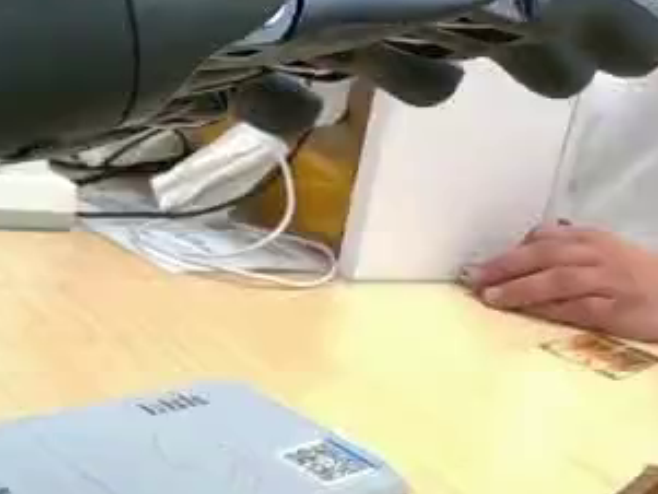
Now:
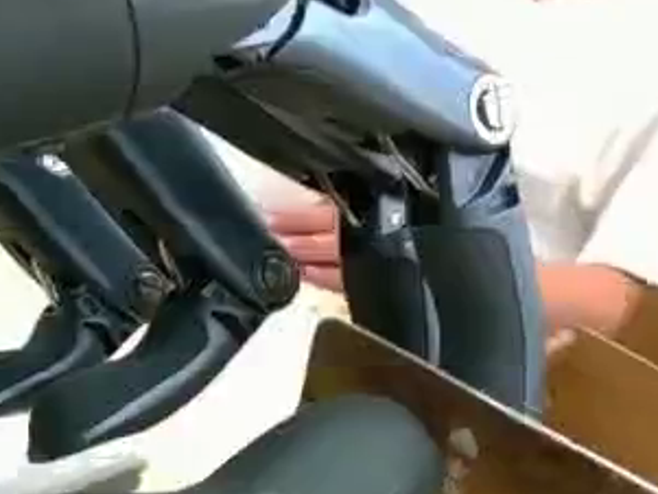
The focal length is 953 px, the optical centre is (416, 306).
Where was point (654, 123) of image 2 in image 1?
out of view
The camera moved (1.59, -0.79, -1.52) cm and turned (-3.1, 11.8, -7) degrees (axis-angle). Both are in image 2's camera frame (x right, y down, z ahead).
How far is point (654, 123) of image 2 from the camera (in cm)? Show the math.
Match in image 1: out of view, so can't triangulate
Depth ≈ 85.9 cm
